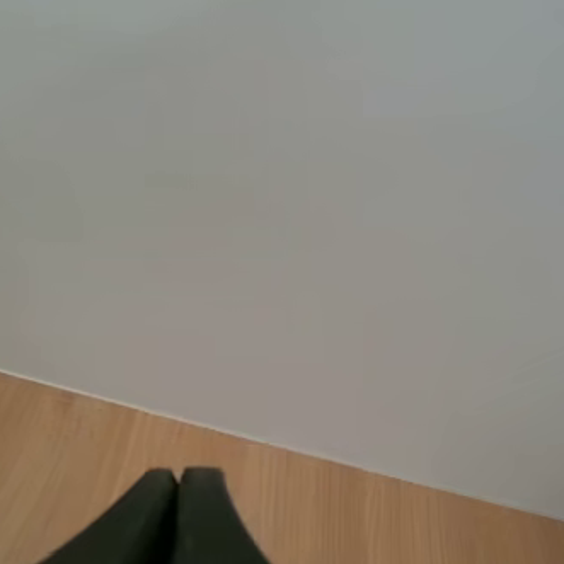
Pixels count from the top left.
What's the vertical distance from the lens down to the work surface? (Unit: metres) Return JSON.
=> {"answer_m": 0.335}
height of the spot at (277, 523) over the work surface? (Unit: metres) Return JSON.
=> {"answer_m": 0.000}
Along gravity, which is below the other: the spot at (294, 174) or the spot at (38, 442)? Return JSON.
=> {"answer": "spot at (38, 442)"}
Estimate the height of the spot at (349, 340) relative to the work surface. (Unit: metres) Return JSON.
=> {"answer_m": 0.103}
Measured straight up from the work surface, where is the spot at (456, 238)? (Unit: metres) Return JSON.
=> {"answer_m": 0.186}
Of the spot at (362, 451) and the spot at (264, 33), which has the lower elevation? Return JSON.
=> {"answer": "spot at (362, 451)"}
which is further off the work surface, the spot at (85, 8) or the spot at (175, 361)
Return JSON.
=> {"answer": "spot at (85, 8)"}
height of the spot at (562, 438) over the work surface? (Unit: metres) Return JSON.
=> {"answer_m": 0.072}
